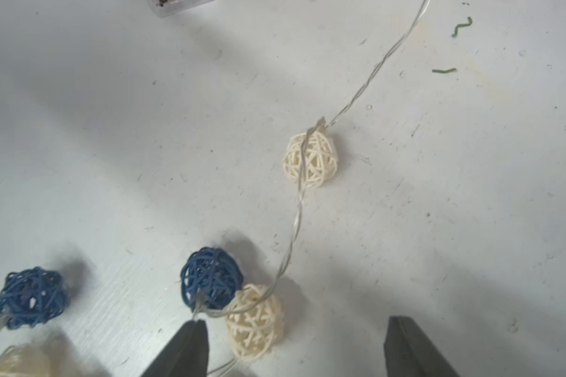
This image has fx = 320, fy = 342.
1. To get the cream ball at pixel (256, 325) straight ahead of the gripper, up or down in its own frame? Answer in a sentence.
It's down.
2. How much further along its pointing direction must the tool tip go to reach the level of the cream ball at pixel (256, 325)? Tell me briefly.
3.9 cm along the approach axis.
